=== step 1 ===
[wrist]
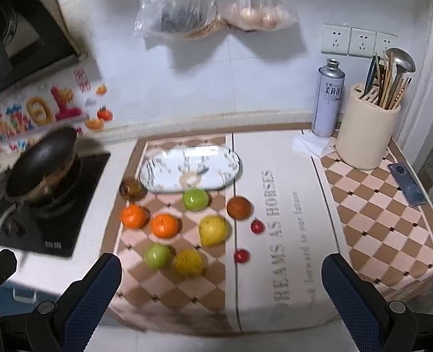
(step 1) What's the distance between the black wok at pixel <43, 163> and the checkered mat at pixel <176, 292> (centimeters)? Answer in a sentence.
A straight line from the black wok at pixel <43, 163> to the checkered mat at pixel <176, 292> would be 65.3 cm long.
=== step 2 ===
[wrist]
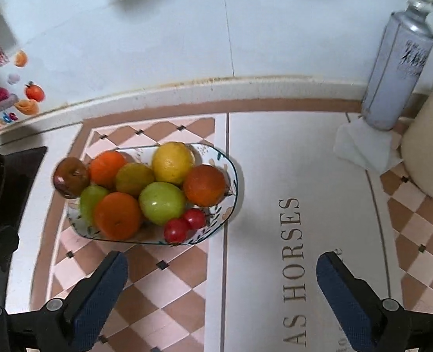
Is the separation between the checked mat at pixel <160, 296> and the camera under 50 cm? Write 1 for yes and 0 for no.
1
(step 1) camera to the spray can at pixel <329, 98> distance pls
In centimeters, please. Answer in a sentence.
The distance between the camera and the spray can at pixel <329, 98> comes out to 61.0 cm.
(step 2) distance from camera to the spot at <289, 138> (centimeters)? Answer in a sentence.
The estimated depth of the spot at <289, 138> from the camera is 38.6 cm.
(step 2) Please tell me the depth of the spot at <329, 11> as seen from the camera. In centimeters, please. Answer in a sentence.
Along the camera's viewing axis, the spot at <329, 11> is 28.1 cm out.
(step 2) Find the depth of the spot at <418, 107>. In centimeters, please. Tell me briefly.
The depth of the spot at <418, 107> is 38.4 cm.
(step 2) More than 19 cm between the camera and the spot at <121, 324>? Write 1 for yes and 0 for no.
1
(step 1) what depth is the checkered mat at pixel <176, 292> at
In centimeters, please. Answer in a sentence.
Measured from the camera, the checkered mat at pixel <176, 292> is 44.9 cm away.
